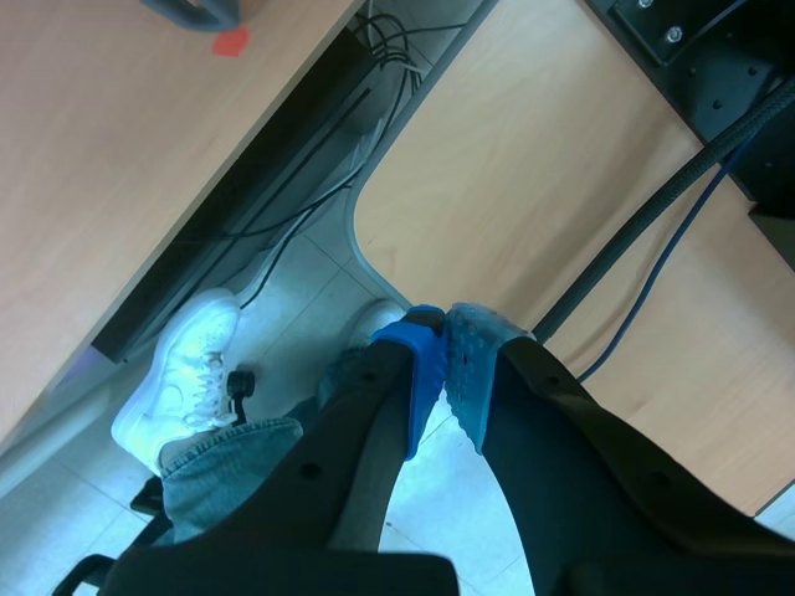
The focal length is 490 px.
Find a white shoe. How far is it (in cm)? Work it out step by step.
Location: (180, 400)
Opposite edges: (149, 467), (238, 302)
Span in pixels = √((238 - 149)² + (467 - 302)²) = 187 px
Real span ≈ 25.3 cm
Distance from the camera = focal length · real span / span in pixels = 490 · 25.3 / 187 = 66.3 cm
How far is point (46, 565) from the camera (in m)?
1.425
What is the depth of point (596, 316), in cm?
39.9
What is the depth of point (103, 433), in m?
1.297
